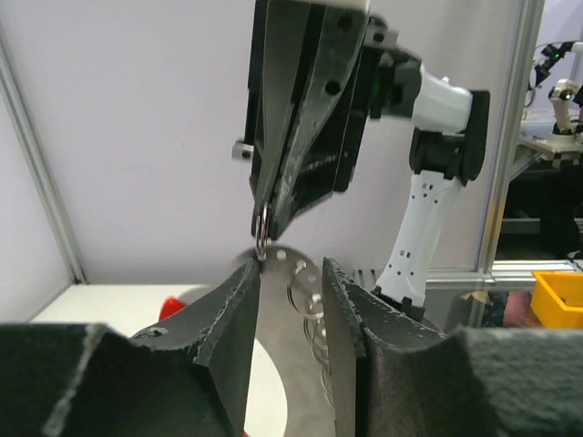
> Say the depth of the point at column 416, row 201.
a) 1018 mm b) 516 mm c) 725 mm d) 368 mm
b
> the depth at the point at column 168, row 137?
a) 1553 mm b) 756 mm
b
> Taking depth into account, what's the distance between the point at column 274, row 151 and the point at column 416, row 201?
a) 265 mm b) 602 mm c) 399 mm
c
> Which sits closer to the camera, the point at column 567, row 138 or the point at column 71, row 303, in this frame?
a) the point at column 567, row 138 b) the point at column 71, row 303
b
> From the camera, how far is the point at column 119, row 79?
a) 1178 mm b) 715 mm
b
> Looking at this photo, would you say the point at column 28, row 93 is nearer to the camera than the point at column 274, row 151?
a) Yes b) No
b
